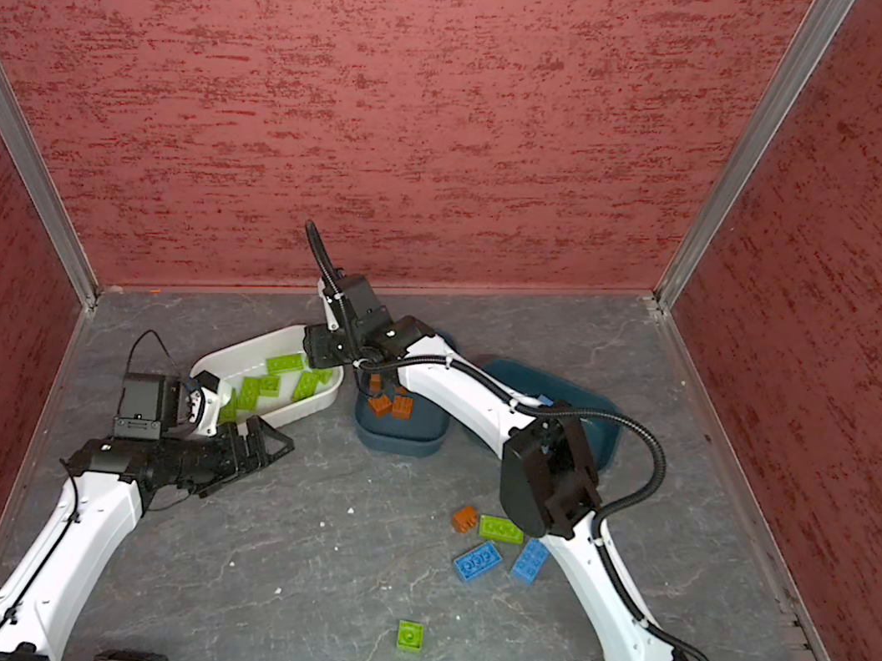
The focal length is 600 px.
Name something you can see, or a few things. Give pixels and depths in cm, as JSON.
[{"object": "small green lego", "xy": [411, 635], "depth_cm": 83.4}]
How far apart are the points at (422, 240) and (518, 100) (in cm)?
31.7
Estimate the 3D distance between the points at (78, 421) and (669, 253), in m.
1.171
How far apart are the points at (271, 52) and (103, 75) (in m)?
0.268
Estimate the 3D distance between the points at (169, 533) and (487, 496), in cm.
49.3
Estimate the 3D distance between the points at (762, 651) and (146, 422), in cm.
86.1
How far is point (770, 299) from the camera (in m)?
0.990
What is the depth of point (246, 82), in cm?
94.0
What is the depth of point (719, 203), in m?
1.087
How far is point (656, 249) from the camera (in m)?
1.218
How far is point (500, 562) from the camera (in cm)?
87.2
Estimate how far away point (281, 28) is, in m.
0.873
